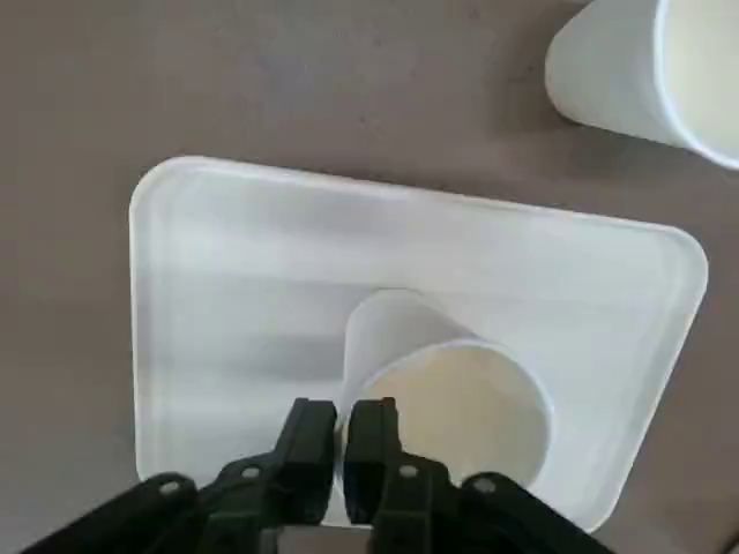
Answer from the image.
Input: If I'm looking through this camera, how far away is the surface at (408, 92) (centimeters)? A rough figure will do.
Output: About 22 cm.
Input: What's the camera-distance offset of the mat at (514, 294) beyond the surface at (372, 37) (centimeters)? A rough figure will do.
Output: The mat at (514, 294) is farther by 4 cm.
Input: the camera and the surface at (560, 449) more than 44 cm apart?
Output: no
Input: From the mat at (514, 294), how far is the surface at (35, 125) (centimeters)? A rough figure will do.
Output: 26 cm
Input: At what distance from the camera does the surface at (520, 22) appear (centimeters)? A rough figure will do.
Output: The surface at (520, 22) sits about 21 cm away.
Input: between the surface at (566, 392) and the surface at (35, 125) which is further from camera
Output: The surface at (566, 392), by depth.
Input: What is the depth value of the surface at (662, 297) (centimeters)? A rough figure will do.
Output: Roughly 25 cm.
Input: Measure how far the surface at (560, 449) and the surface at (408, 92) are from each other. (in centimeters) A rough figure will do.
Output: I'd say 23 cm.
